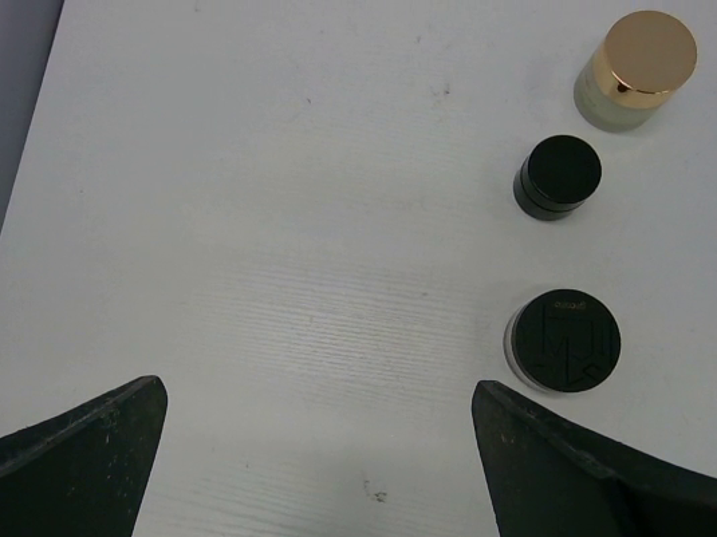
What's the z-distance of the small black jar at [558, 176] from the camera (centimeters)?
31.3 cm
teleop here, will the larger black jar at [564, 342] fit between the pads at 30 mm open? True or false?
false
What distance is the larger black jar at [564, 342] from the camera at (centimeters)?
30.3 cm
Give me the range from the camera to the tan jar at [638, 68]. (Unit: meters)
0.307 m
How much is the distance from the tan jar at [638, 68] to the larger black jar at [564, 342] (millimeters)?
169 mm
